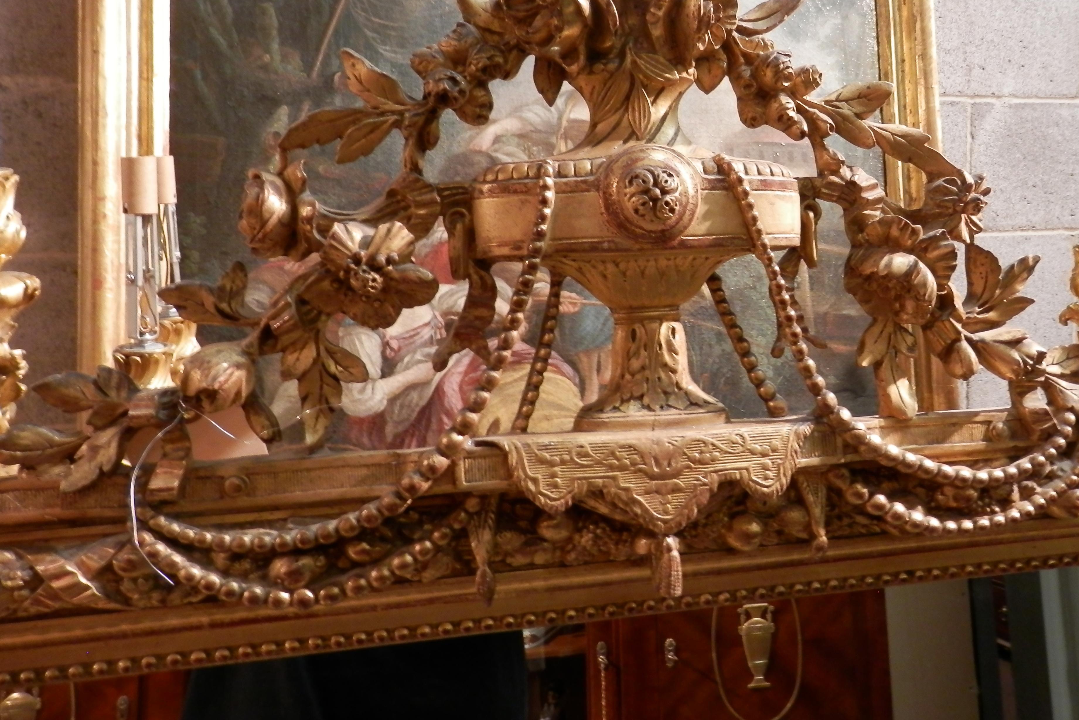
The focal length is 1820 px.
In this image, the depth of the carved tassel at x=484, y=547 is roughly 171.6 cm.
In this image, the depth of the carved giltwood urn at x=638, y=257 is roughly 176.2 cm.
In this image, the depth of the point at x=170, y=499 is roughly 163.9 cm.
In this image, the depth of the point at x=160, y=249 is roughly 196.0 cm.
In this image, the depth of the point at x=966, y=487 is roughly 184.3 cm.
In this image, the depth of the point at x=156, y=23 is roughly 210.4 cm.
